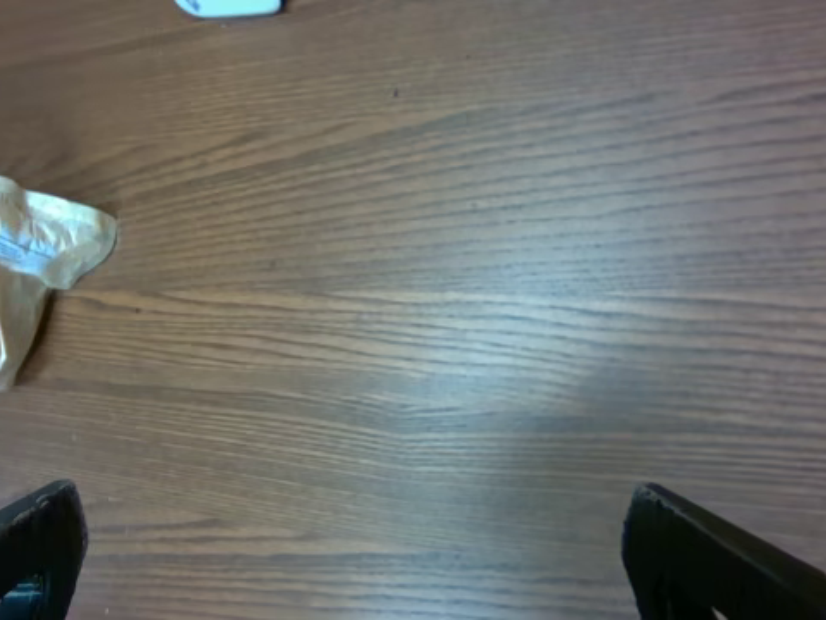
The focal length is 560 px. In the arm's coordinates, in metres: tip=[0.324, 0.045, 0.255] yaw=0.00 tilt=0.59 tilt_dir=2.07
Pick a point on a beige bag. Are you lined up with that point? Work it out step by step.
Beige bag: pixel (18, 241)
Going straight down, the gripper lands at: (484, 398)
Error right in the image ≈ -0.342 m
Error up in the image ≈ 0.109 m
Image right, in the arm's axes = (cos(yaw), sin(yaw)) = (cos(0.00), sin(0.00)) = (1.000, 0.000)
Image up, in the arm's axes = (-sin(yaw), cos(yaw)) = (0.000, 1.000)
Move = error right × image right + error up × image up = -0.342 × (1.000, 0.000) + 0.109 × (0.000, 1.000) = (-0.342, 0.109) m
New position = tip + move = (0.324, 0.045) + (-0.342, 0.109) = (-0.018, 0.154) m
Distance to move = √((-0.342)² + 0.109²) = 0.359 m
Lined up (within 0.02 m)? 0.359 ≥ 0.02, so no
